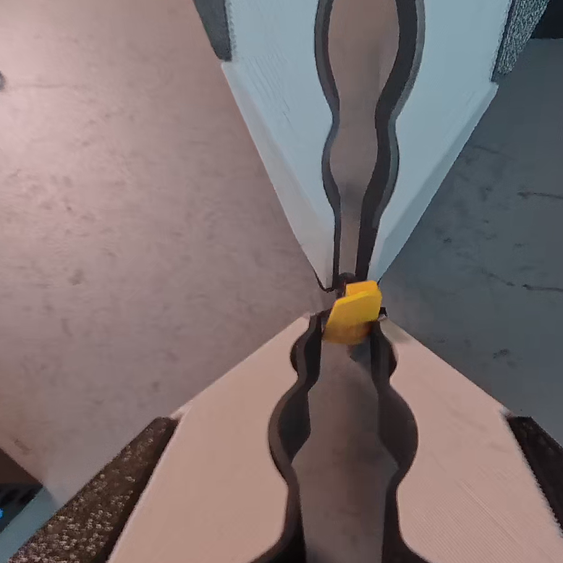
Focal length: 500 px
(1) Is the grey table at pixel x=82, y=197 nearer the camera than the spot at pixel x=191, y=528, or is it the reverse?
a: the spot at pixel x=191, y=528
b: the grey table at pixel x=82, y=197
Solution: a
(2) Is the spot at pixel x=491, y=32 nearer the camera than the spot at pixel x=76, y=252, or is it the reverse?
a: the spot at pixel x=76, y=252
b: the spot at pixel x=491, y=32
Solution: b
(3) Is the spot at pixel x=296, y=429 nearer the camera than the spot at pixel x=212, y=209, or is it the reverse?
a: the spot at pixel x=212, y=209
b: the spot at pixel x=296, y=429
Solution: b
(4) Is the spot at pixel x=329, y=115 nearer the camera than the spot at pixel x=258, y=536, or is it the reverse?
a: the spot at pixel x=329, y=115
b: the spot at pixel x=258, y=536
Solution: b
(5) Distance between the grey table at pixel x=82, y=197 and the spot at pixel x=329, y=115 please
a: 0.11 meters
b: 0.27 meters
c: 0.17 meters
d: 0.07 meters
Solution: a
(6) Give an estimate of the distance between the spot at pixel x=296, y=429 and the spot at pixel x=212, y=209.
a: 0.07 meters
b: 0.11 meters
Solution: b
